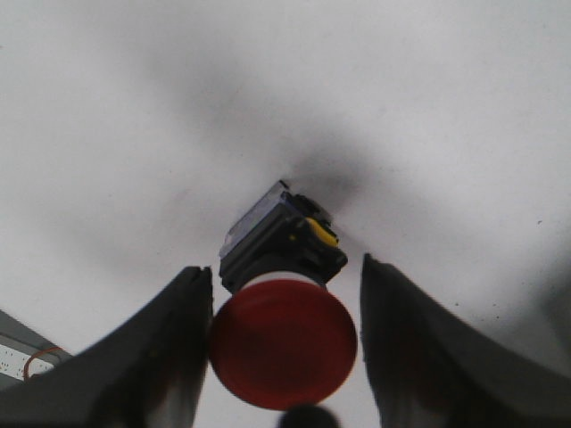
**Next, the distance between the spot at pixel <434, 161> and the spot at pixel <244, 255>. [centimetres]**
about 8.6 cm

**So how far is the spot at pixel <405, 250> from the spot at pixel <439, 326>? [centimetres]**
about 10.6 cm

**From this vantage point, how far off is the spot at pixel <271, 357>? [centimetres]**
about 11.0 cm

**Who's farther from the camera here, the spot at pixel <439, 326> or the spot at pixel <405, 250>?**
the spot at pixel <405, 250>

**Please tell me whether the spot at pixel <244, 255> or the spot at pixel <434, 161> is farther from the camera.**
the spot at pixel <434, 161>

